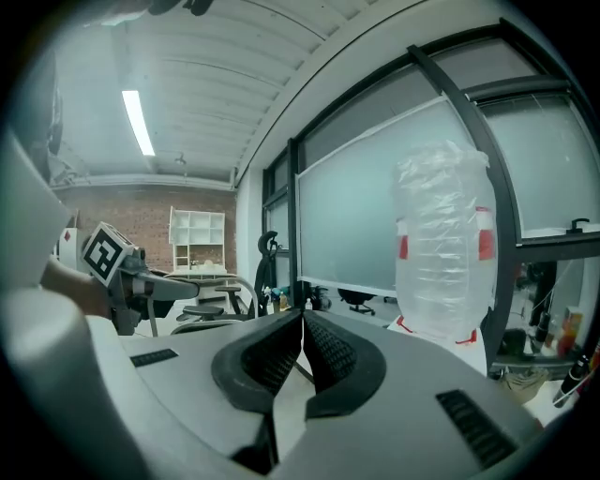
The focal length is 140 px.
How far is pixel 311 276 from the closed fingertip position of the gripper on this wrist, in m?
1.42

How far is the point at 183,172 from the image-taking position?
2.25 metres

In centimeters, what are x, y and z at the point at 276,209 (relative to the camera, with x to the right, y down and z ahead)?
(-42.7, -47.7, 215.0)

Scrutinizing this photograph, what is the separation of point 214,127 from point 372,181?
228.8cm

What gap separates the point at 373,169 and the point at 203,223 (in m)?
3.02

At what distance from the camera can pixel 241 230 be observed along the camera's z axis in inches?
100.61

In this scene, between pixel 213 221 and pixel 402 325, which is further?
pixel 213 221

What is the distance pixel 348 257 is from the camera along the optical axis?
3.679 ft

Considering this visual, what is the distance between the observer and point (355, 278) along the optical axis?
1.05 m

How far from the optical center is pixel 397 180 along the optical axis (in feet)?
0.94

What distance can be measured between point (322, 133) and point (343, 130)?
1.077 ft

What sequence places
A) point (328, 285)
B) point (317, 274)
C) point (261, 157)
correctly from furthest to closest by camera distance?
point (261, 157)
point (317, 274)
point (328, 285)

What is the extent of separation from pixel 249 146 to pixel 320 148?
141.3 cm

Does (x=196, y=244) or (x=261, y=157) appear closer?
(x=261, y=157)

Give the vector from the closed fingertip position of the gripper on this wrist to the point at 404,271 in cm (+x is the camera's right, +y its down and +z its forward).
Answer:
(26.0, 2.6, 20.0)

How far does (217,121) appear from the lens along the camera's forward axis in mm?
1469

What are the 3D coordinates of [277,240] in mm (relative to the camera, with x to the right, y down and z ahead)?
(-374, 6, 2044)

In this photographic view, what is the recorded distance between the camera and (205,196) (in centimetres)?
271.6

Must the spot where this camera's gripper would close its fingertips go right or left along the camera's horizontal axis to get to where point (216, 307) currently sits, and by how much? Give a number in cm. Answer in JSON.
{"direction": "left", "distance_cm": 51.5}

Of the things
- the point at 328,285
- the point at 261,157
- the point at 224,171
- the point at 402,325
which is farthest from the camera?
the point at 224,171

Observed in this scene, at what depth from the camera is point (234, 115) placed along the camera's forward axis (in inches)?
57.22

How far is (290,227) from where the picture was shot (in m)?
1.64

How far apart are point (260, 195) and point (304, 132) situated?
128.3 cm

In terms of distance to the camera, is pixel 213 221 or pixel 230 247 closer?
pixel 213 221

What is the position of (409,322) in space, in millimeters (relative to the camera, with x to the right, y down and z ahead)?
(286, 225, 297)

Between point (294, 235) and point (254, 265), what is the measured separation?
1.05 metres

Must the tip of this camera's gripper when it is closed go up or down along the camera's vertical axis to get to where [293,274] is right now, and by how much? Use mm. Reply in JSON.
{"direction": "down", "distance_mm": 338}
